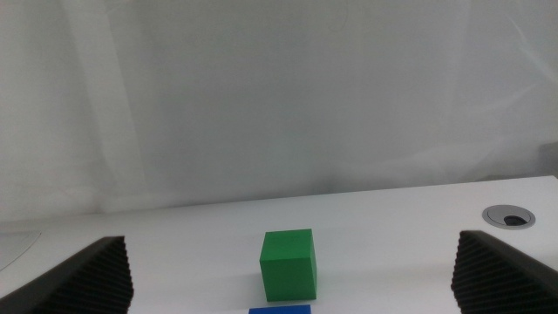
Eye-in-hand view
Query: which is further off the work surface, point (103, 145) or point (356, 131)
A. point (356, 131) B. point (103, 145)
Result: B
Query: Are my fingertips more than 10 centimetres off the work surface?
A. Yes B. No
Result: A
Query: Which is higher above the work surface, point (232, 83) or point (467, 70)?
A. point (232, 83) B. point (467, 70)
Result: A
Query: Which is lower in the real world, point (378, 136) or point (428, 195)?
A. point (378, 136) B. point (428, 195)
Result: B
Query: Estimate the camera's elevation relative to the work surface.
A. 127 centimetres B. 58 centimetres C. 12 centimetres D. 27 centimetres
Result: D
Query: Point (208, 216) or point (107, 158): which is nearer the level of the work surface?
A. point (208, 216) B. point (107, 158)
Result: A
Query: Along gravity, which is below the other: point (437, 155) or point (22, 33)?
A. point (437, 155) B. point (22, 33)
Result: A
